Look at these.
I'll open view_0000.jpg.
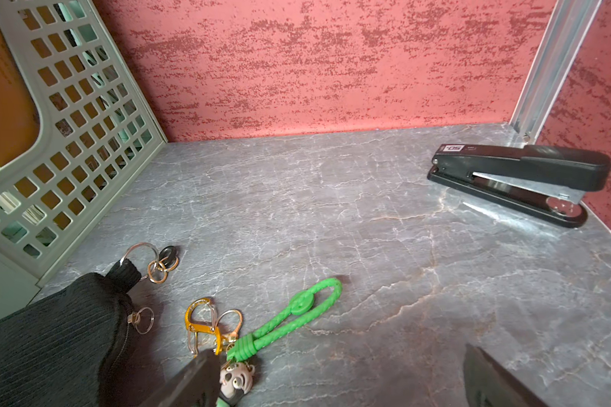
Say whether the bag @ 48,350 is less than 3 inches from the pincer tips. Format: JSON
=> {"estimate": false}
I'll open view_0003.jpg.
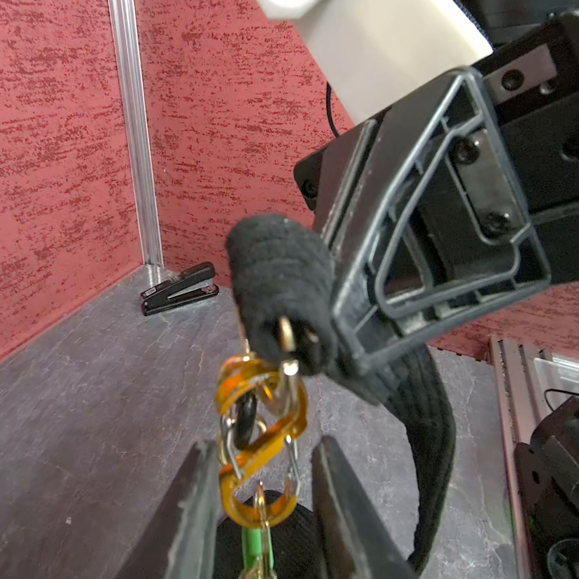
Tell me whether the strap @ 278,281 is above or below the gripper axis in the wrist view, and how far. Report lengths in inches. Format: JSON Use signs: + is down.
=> {"down_in": -2.2}
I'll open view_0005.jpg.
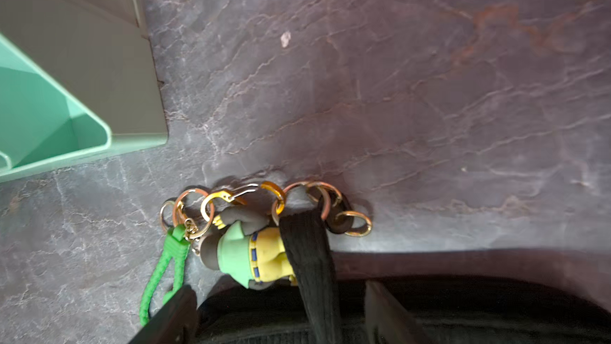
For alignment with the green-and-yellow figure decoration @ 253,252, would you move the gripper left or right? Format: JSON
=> {"estimate": "left"}
